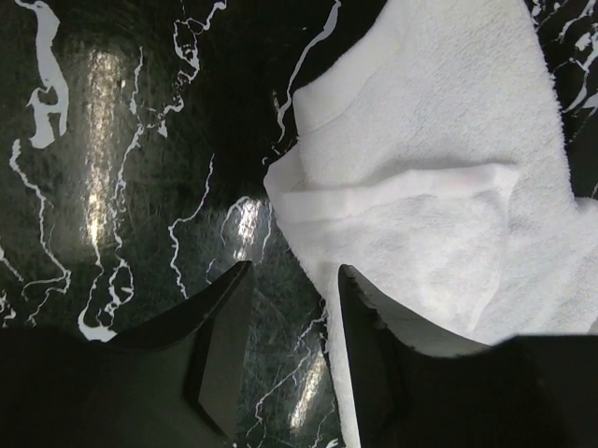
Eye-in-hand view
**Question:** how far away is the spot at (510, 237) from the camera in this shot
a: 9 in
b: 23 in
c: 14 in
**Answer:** a: 9 in

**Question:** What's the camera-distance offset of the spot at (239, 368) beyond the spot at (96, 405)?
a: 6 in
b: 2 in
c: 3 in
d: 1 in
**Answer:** c: 3 in

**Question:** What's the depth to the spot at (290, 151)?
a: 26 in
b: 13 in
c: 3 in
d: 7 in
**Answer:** d: 7 in

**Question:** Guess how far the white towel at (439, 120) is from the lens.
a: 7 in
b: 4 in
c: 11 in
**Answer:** a: 7 in

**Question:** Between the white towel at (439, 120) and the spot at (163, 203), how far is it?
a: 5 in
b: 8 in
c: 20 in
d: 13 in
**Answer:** a: 5 in

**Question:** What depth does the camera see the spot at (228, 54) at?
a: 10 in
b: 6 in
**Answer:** b: 6 in

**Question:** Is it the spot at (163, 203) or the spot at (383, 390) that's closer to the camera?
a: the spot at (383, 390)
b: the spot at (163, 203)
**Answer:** a: the spot at (383, 390)

